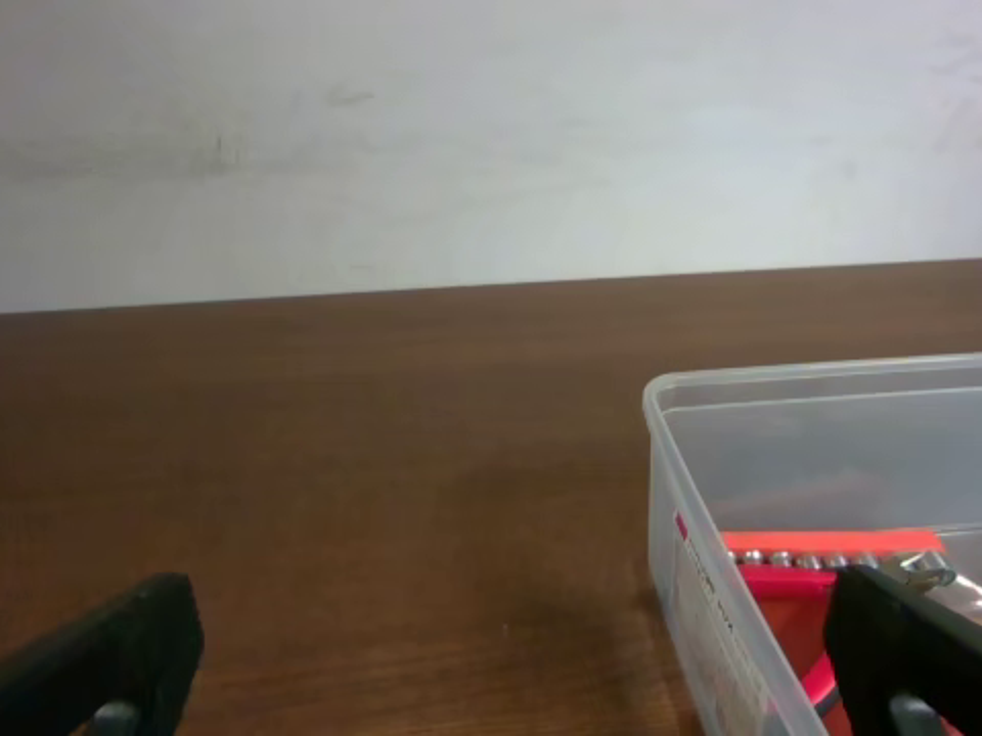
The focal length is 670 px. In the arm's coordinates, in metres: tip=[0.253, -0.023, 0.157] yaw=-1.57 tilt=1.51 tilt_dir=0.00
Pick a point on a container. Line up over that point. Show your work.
Container: at (958, 440)
Going straight down, the gripper lands: below the image
Error right in the image ≈ 0.214 m
Error up in the image ≈ 0.195 m
Image right, in the arm's axes = (cos(yaw), sin(yaw)) = (cos(-1.57), sin(-1.57)) = (0.001, -1.000)
Image up, in the arm's axes = (-sin(yaw), cos(yaw)) = (1.000, 0.001)
Move = error right × image right + error up × image up = 0.214 × (0.001, -1.000) + 0.195 × (1.000, 0.001) = (0.195, -0.214) m
Target = tip + move = (0.253, -0.023) + (0.195, -0.214) = (0.448, -0.237) m
Length of the move = √(0.195² + (-0.214)²) = 0.290 m
Lined up already (within 0.02 m)? 0.290 ≥ 0.02, so no
